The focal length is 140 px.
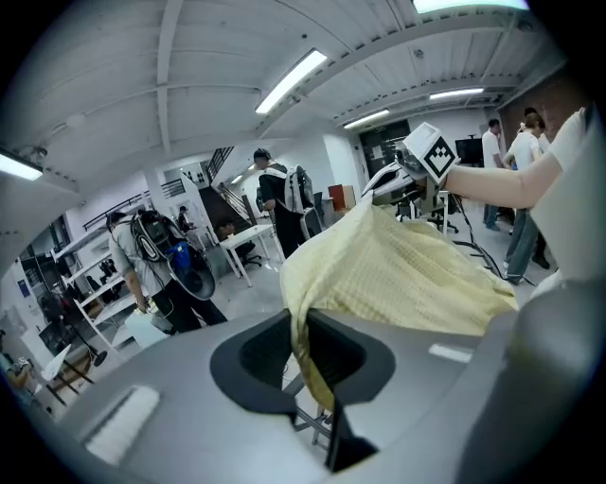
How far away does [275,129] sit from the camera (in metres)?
3.166

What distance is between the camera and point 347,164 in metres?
3.978

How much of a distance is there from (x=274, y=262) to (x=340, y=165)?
10.503 ft

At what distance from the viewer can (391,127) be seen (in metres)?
3.663

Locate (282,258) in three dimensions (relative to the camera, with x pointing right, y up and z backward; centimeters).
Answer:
(-27.6, -36.1, -258.8)

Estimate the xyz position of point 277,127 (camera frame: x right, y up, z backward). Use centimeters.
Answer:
(-49.5, 283.0, -304.1)

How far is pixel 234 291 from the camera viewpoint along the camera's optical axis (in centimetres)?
217.3

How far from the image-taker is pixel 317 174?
3.836m

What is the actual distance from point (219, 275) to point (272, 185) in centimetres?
249.9

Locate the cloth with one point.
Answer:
(399, 275)

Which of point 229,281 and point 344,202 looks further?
point 344,202

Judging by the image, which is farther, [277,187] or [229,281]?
[229,281]

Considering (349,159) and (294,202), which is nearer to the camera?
(294,202)

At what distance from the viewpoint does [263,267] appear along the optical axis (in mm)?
2660

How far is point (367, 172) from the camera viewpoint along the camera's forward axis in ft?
16.499

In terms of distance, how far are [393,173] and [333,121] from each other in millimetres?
4636

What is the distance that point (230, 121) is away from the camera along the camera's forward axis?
213.0 centimetres

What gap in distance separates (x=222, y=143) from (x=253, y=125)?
2.560 ft
